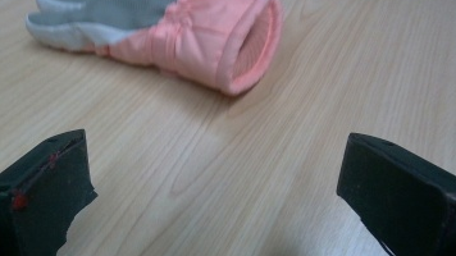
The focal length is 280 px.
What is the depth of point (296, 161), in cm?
14.2
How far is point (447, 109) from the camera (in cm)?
15.8
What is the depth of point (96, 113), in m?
0.175
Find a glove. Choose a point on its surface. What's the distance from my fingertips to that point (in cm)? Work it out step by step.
Where the fingertips would meet: pixel (212, 153), depth ≈ 11.4 cm
Glove: pixel (195, 28), depth ≈ 16.1 cm
Ahead = object depth - fingertip depth = 16.1 - 11.4 = 4.7 cm
Right of the fingertips ≈ -0.6 cm
Down from the fingertips ≈ -6.9 cm
Total distance = √(ahead² + right² + down²) = √(4.7² + (-0.6)² + (-6.9)²) = 8.4 cm
